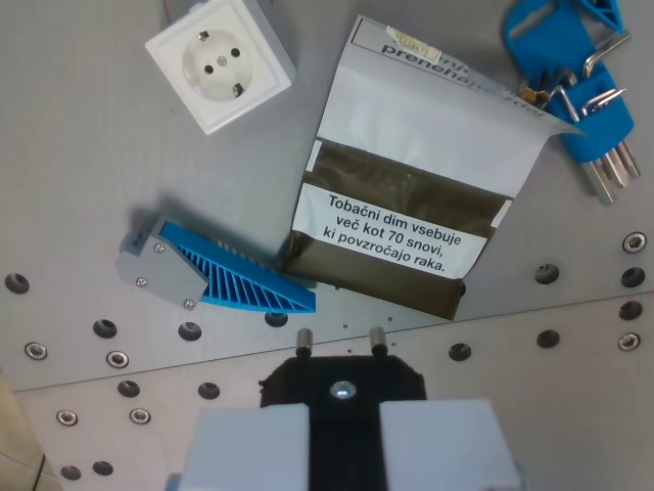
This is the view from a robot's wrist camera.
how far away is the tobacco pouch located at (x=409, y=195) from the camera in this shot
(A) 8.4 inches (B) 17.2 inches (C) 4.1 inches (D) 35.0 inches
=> (B)
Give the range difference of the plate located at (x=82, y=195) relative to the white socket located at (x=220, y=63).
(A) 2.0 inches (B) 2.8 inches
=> (B)
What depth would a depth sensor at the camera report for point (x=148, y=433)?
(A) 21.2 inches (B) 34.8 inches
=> (A)
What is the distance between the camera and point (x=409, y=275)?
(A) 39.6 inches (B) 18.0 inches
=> (B)
